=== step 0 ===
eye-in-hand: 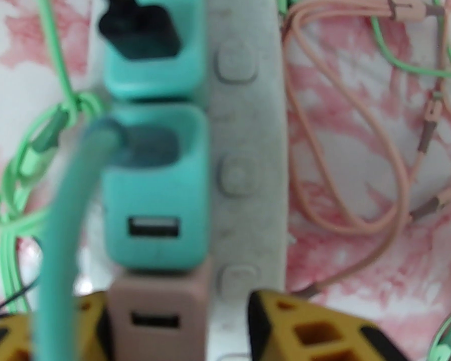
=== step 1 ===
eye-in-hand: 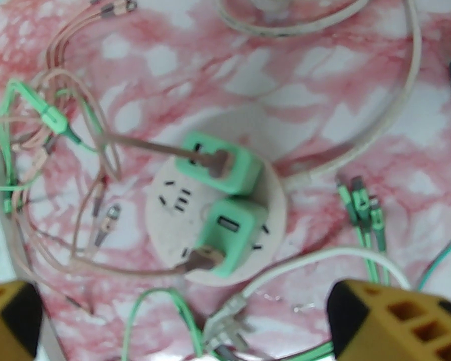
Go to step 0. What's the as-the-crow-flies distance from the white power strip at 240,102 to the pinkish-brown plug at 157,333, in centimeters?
8.0
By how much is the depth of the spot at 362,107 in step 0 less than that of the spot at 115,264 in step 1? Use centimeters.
12.8
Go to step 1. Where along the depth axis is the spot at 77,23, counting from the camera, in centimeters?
29.8
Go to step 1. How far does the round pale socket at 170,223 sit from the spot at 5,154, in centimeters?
22.7
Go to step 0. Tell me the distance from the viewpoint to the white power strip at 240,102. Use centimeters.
11.5
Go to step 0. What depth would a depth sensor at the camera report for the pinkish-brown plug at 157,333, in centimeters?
7.5
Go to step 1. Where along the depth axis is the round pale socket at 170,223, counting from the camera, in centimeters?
23.4
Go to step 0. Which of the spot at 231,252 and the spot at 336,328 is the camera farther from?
spot at 231,252
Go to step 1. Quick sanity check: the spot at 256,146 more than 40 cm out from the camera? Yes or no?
No.
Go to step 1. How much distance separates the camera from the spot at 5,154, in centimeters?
31.4
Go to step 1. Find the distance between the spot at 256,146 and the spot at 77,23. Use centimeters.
22.9
